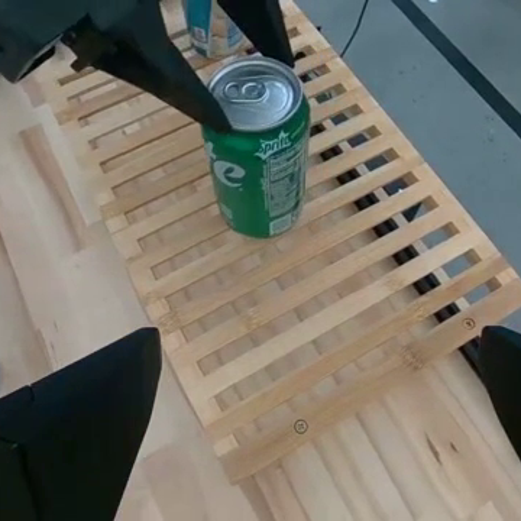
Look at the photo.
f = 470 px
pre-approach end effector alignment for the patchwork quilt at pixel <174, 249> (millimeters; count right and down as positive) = not in the image
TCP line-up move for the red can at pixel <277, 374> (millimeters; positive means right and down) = no red can in this image
the green can at pixel <255, 145> left/right of gripper = left
